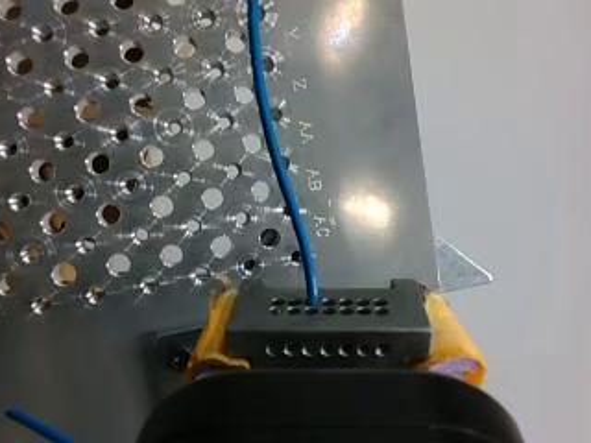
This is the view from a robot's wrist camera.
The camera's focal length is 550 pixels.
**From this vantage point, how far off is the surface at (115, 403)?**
Estimated at 22.3 centimetres.

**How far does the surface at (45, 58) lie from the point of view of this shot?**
21.4 centimetres or so.

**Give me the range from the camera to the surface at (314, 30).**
About 23.1 centimetres from the camera.

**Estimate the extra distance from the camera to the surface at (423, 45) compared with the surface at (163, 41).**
Close to 3.4 centimetres.

